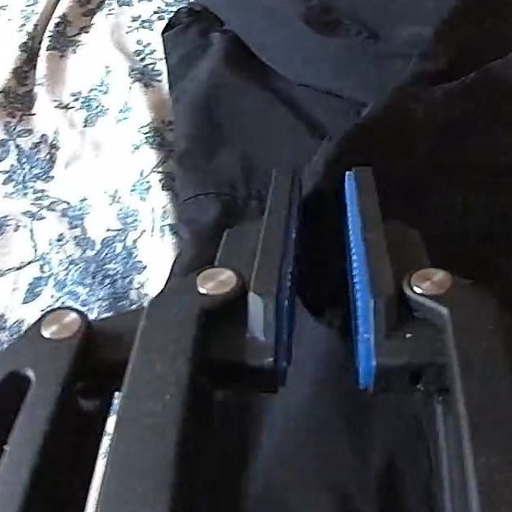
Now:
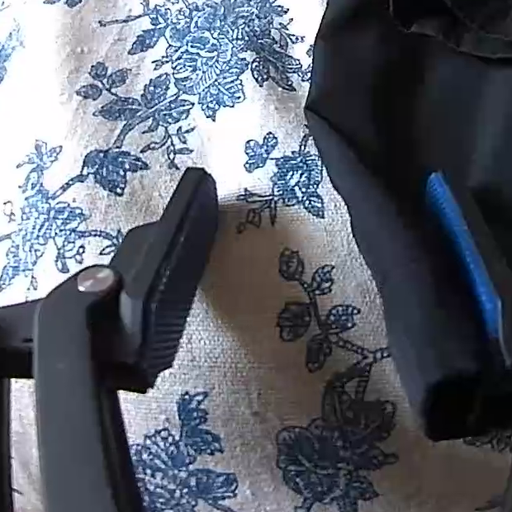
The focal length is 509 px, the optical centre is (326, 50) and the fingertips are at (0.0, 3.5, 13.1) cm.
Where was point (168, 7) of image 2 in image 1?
[51, 255]
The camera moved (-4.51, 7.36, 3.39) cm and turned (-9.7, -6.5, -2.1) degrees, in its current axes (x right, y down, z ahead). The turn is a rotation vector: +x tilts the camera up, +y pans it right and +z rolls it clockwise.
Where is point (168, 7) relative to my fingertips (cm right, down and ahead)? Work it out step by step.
Match in image 1: (51, 255)
Lens distortion: too large to triangulate
Depth by eye: about 19.0 cm
Right of the camera: about -6.1 cm
Down from the camera: about -1.7 cm
From the fingertips = (right, down, depth) - fingertips = (-6.1, -1.7, 19.0) - (0.0, 3.5, 13.1) = (-6.1, -5.2, 5.9) cm
Is that point where the fingertips would close? no
